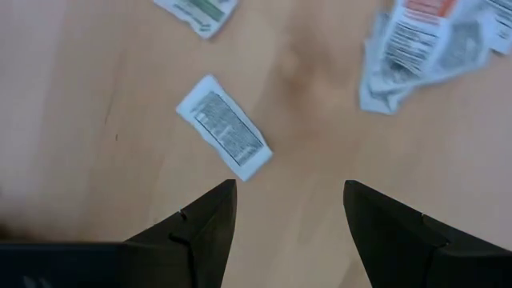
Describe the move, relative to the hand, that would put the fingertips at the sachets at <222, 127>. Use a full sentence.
Measured from the fingertips in the gripper frame, the sachets at <222, 127> lies 3.2 centimetres to the left, 1.2 centimetres up and 5.9 centimetres forward.
